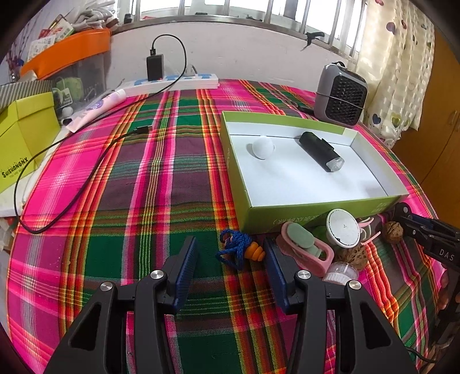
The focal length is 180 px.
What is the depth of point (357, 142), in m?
0.24
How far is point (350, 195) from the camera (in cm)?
17.9
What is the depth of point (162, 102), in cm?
29.4
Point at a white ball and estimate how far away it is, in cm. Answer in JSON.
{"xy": [263, 147], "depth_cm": 18.4}
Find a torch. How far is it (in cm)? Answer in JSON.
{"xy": [320, 151], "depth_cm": 20.1}
